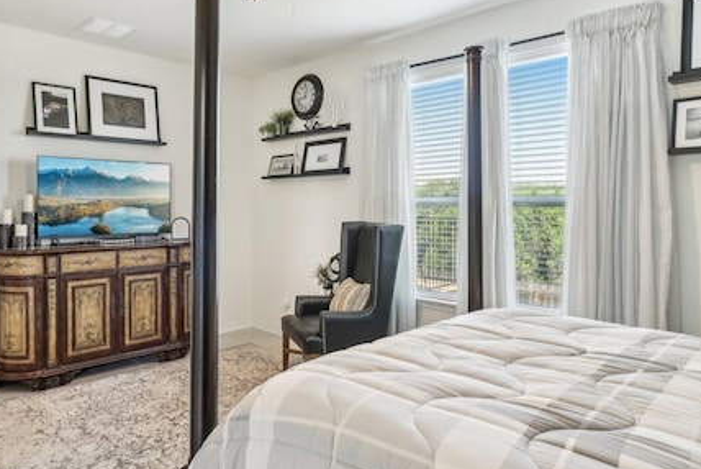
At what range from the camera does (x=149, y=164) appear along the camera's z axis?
14.2 ft

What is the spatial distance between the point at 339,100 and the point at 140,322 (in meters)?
2.58

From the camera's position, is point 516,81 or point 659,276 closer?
point 659,276

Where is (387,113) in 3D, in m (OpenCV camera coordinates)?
(0.29, -0.99, 3.98)

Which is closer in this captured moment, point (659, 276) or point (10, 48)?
point (659, 276)

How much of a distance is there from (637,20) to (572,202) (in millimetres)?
1070

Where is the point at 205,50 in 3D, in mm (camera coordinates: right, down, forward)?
(-638, -808, 2069)

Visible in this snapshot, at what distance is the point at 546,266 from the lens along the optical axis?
3348 millimetres

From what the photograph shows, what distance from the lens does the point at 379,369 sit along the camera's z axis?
1589 mm

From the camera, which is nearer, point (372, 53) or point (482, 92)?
point (482, 92)

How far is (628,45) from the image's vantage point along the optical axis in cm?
283

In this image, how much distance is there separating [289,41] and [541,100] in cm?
210

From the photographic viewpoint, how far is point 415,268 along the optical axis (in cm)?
394

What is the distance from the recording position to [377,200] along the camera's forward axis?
4.06 metres

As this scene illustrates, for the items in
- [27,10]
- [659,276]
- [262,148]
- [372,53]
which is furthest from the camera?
[262,148]

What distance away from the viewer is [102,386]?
11.6 feet

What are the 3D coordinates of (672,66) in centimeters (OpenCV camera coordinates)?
(175, -93, 277)

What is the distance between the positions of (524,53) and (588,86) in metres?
0.54

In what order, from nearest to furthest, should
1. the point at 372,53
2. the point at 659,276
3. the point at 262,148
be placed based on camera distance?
the point at 659,276 < the point at 372,53 < the point at 262,148

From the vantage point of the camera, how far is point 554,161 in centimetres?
329

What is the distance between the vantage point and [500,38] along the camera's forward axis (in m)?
3.40

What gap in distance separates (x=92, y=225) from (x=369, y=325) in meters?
2.45

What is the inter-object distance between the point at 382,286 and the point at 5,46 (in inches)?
135
